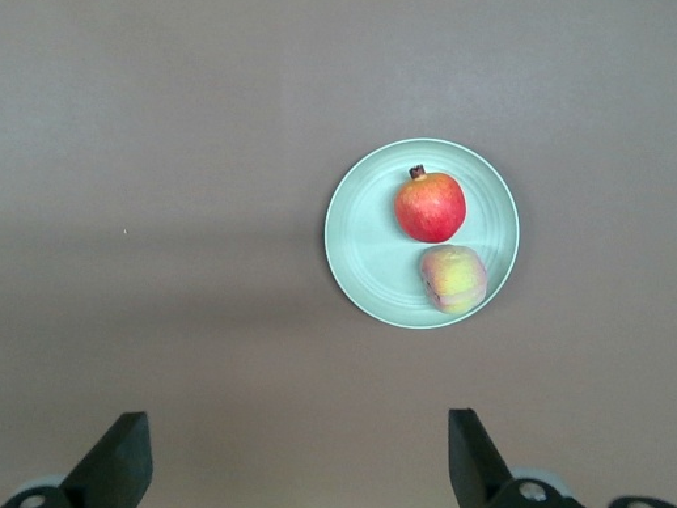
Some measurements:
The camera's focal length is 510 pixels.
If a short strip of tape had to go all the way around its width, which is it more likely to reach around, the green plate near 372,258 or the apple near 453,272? the apple
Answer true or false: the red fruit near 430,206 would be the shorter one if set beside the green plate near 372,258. true
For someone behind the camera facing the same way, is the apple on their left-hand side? no
